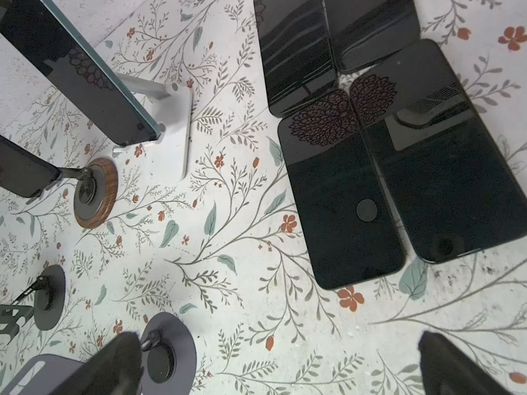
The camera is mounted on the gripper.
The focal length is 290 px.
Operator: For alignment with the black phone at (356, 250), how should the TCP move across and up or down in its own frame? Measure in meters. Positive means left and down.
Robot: -0.058, +0.055
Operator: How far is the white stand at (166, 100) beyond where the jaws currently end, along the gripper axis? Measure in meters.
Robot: 0.301
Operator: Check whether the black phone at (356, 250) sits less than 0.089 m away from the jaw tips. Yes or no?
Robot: No.
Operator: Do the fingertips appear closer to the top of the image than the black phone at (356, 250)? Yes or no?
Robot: No.
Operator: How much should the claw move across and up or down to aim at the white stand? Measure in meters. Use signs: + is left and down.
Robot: +0.137, -0.008
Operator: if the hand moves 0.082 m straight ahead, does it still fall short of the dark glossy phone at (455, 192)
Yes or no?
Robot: Yes.
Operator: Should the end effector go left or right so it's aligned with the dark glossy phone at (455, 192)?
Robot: right
